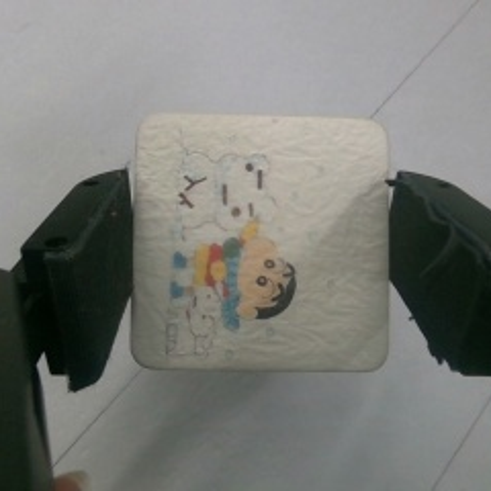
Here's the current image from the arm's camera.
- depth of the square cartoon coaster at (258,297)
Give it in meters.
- 0.10 m
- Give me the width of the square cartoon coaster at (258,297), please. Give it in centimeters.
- 6 cm
